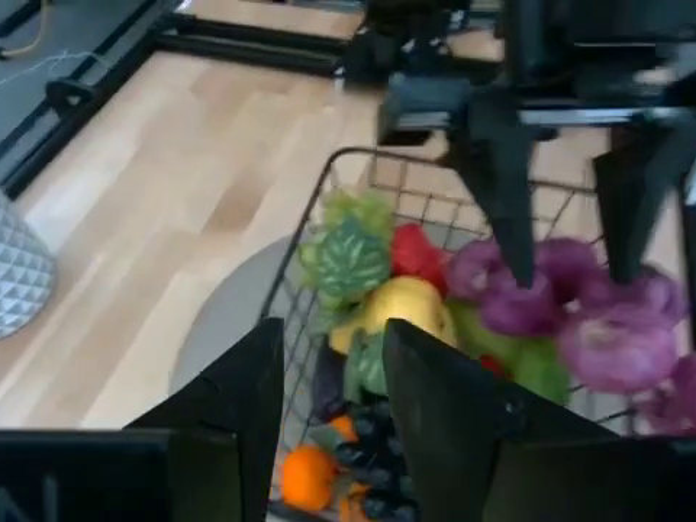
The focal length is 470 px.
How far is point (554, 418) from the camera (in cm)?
6.1
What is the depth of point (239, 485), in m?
0.062
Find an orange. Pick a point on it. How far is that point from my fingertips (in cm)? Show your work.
Where the fingertips would meet: pixel (332, 347), depth ~ 11.0 cm
Orange: pixel (308, 469), depth ~ 34.2 cm
Ahead = object depth - fingertip depth = 34.2 - 11.0 = 23.2 cm
Right of the fingertips ~ 0.4 cm
Down from the fingertips ~ 12.9 cm
Total distance = sqrt(ahead**2 + right**2 + down**2) = sqrt(23.2**2 + 0.4**2 + 12.9**2) = 26.5 cm
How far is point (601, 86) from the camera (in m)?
0.217
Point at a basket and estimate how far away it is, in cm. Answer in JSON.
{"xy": [437, 205], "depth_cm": 52.9}
